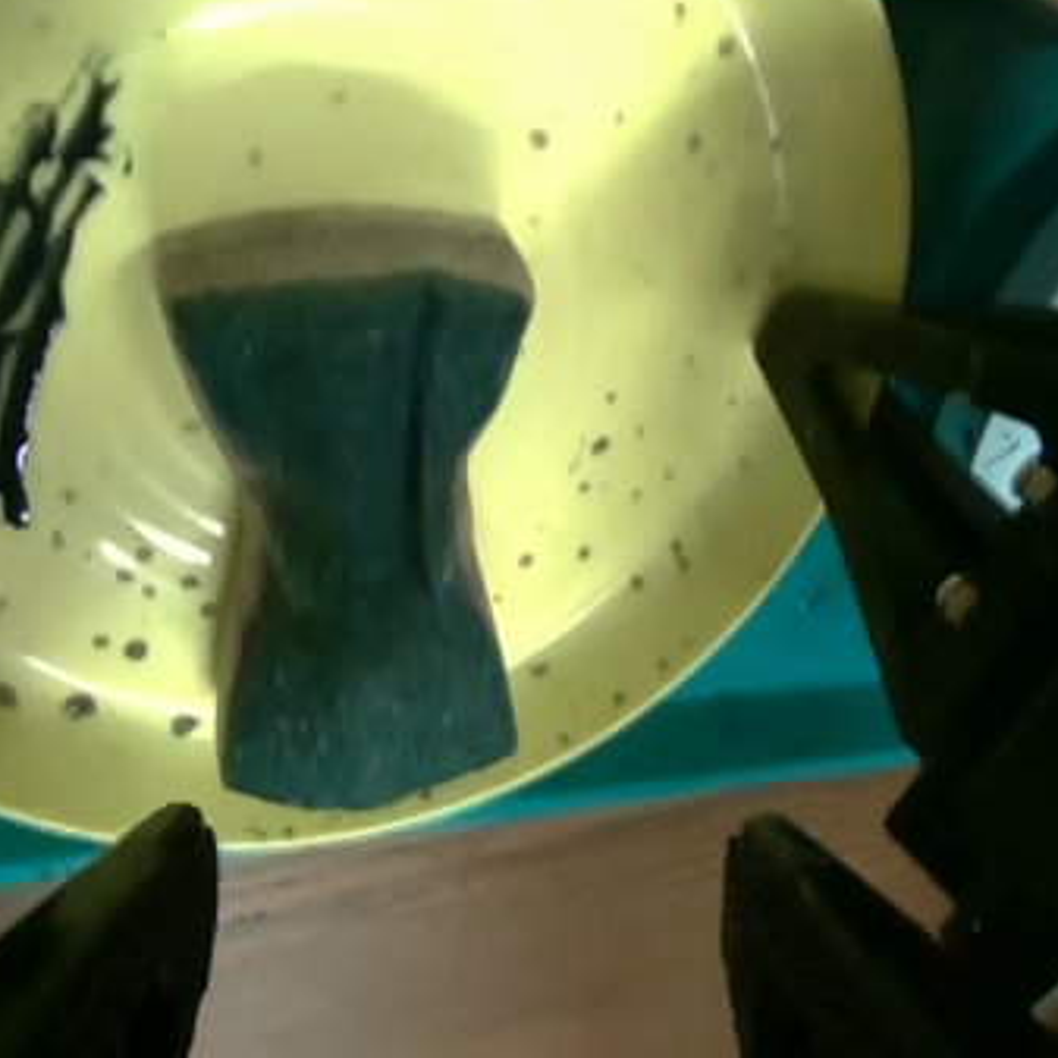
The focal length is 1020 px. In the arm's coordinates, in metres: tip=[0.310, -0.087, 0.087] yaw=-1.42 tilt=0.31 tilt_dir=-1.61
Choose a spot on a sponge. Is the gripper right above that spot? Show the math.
Sponge: pixel (359, 541)
Going straight down, the gripper lands at: (337, 526)
Gap right in the picture ≈ 0.003 m
Gap up in the picture ≈ -0.002 m
Picture right, in the arm's axes = (cos(yaw), sin(yaw)) = (cos(-1.42), sin(-1.42)) = (0.150, -0.989)
Picture up, in the arm's axes = (-sin(yaw), cos(yaw)) = (0.989, 0.150)
Move = gap right × picture right + gap up × picture up = 0.003 × (0.150, -0.989) + (-0.002) × (0.989, 0.150) = (-0.002, -0.003) m
Target = tip + move = (0.310, -0.087) + (-0.002, -0.003) = (0.308, -0.090) m
Length of the move = √((-0.002)² + (-0.003)²) = 0.004 m
Lined up (within 0.02 m)? 0.004 < 0.02, so yes
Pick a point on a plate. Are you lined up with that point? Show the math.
Plate: pixel (685, 211)
Going straight down, the gripper lands at: (337, 526)
Gap right in the picture ≈ 0.065 m
Gap up in the picture ≈ 0.035 m
Picture right, in the arm's axes = (cos(yaw), sin(yaw)) = (cos(-1.42), sin(-1.42)) = (0.150, -0.989)
Picture up, in the arm's axes = (-sin(yaw), cos(yaw)) = (0.989, 0.150)
Move = gap right × picture right + gap up × picture up = 0.065 × (0.150, -0.989) + 0.035 × (0.989, 0.150) = (0.044, -0.059) m
Target = tip + move = (0.310, -0.087) + (0.044, -0.059) = (0.354, -0.146) m
Length of the move = √(0.044² + (-0.059)²) = 0.074 m
Lined up (within 0.02 m)? 0.074 ≥ 0.02, so no
